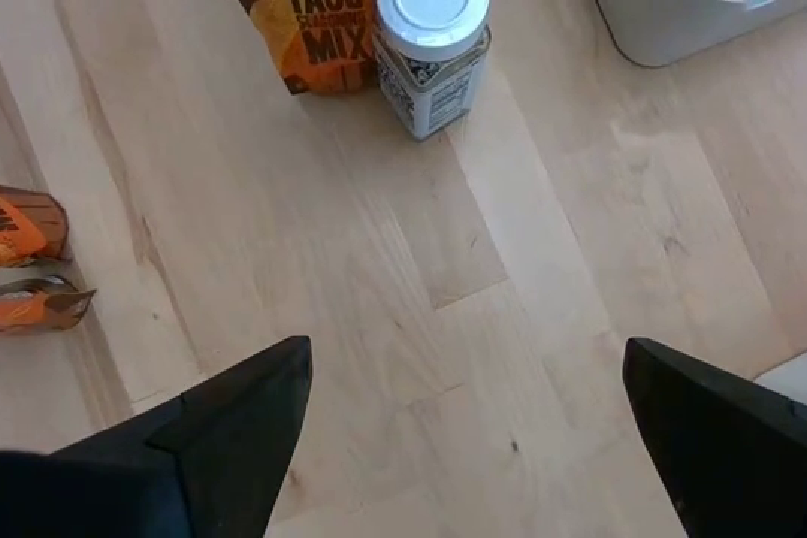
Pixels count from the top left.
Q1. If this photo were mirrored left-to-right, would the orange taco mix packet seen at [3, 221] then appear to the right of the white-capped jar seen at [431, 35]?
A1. Yes

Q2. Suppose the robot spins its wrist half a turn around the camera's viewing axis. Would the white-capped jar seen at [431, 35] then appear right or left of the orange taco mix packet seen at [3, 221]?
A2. Left

